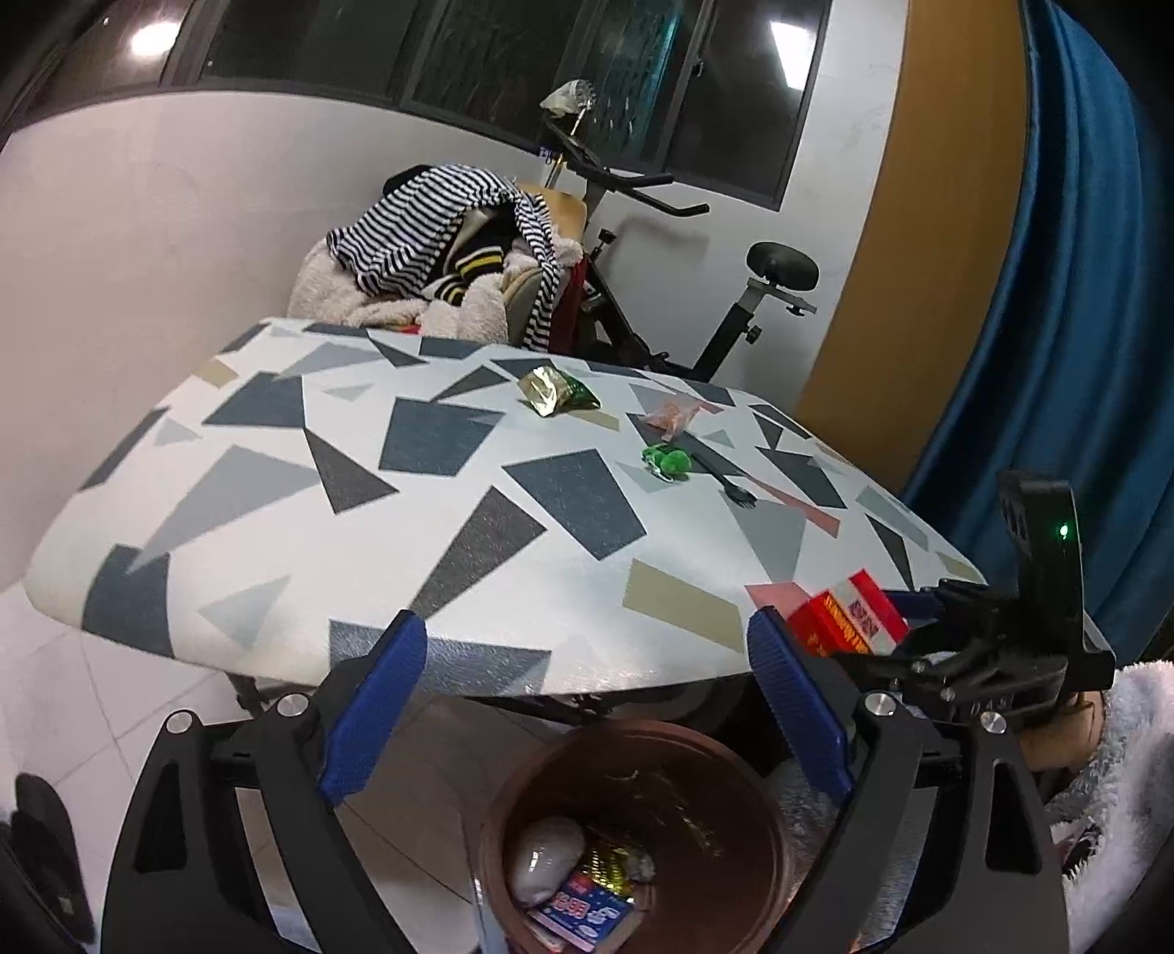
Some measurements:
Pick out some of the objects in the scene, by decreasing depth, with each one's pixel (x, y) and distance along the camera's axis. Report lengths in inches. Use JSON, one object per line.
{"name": "black exercise bike", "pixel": [604, 332], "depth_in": 53.4}
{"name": "striped cloth", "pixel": [394, 247], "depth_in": 32.6}
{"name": "pink plastic wrapper", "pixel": [673, 417], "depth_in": 20.6}
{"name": "green and gold wrapper", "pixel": [549, 390], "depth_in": 19.5}

